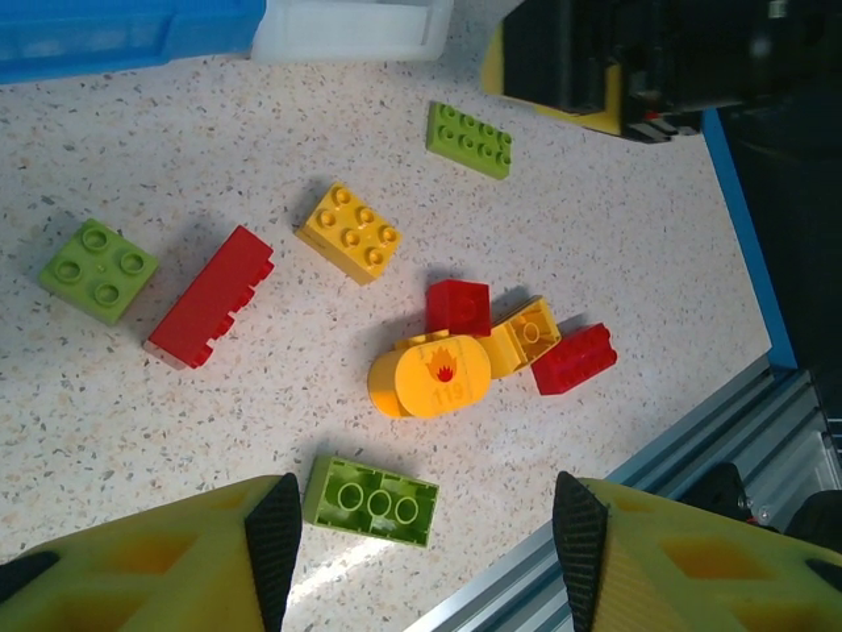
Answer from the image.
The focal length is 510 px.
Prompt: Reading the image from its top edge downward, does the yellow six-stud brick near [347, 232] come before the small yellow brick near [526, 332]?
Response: Yes.

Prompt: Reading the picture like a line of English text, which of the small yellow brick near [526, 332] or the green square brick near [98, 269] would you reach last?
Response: The small yellow brick.

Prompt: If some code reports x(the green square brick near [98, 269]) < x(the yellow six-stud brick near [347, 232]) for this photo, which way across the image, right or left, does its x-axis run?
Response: Right.

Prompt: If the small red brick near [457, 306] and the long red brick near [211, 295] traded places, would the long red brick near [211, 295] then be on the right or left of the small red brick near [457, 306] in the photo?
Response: Right.

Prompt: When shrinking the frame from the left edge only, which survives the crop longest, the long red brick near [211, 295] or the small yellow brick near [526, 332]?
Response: The small yellow brick.

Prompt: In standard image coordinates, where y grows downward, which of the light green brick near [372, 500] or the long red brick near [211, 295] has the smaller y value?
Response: The long red brick.

